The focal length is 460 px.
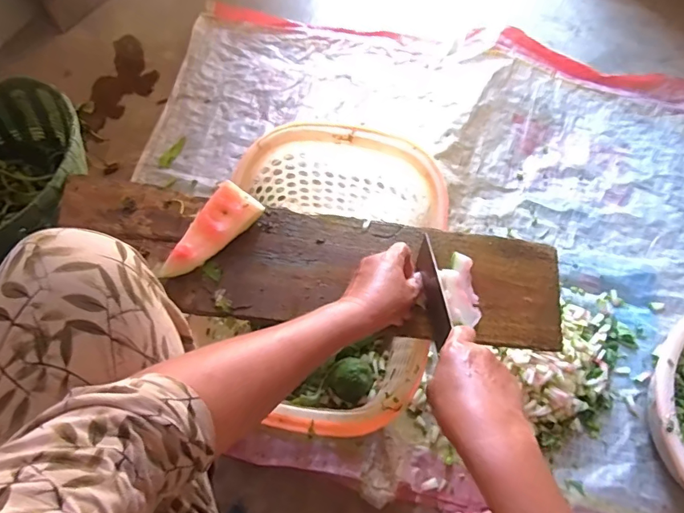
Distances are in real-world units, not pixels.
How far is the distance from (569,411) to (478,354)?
41.1cm

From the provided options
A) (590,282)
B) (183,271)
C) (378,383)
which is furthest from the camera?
(590,282)

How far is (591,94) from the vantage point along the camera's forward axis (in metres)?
0.966

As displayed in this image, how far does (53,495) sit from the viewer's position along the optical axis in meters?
0.211

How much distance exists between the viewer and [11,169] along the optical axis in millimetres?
716

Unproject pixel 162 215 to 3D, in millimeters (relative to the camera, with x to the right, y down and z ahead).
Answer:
(-231, -53, 585)

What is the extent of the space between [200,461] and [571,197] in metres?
0.822

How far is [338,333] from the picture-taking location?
0.398 m

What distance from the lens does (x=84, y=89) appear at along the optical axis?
984mm

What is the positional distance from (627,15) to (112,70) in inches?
47.00

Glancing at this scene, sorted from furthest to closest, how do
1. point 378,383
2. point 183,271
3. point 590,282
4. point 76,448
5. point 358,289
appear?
point 590,282 > point 378,383 > point 183,271 > point 358,289 > point 76,448

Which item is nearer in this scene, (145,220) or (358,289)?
(358,289)

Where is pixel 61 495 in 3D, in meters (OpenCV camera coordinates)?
(-0.133, 0.114, 0.213)

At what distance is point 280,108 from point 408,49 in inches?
12.52

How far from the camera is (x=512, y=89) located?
3.063ft

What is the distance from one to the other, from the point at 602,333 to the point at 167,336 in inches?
27.76

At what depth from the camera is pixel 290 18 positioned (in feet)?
3.575

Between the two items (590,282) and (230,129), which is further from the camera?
(230,129)

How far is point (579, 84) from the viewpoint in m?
0.971

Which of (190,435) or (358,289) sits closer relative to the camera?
(190,435)

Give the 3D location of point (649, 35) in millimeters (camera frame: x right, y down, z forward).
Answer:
(713, -513, 1083)

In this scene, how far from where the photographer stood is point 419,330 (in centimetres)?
53.9

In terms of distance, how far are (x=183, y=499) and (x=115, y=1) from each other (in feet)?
3.537
